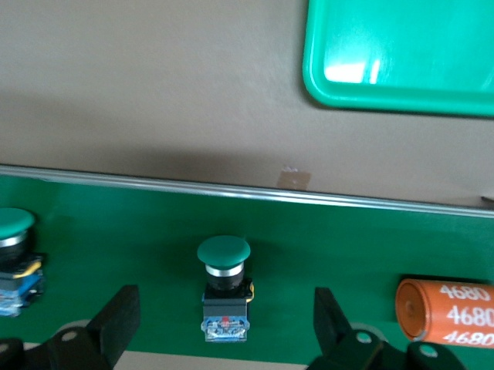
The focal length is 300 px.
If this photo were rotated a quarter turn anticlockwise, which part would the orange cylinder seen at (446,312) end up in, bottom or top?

top

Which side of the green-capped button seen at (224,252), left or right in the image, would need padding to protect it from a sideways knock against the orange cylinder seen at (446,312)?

right

